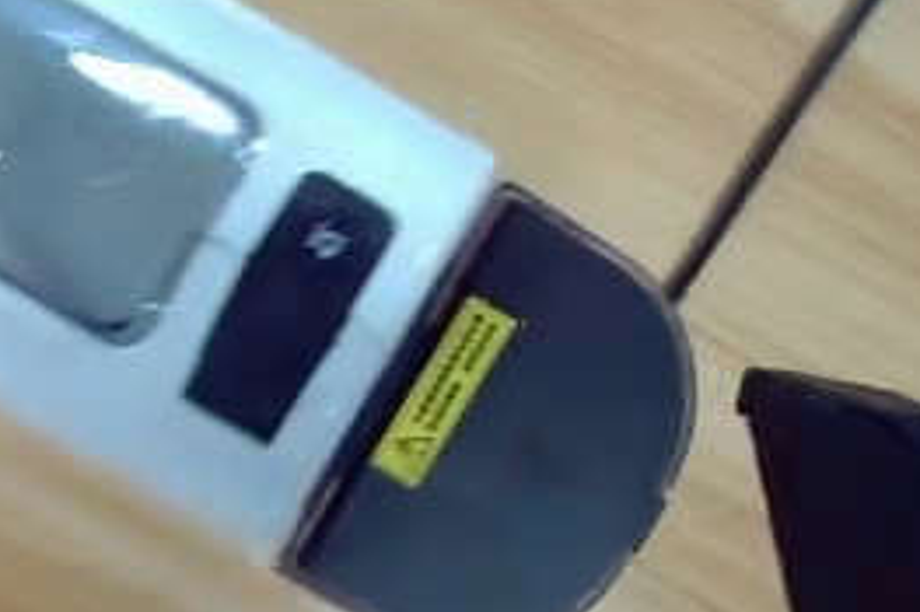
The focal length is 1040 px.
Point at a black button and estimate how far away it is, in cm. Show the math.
Location: (292, 295)
Edge pixels: (227, 418), (351, 191)
Apparent span = √((351 - 227)² + (418 - 191)²) = 259 px
Physical span ≈ 4.7 cm
Depth = focal length · physical span / apparent span = 1040 · 4.7 / 259 = 18.9 cm
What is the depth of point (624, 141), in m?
0.40
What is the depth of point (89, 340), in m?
0.19
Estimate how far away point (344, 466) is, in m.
0.24
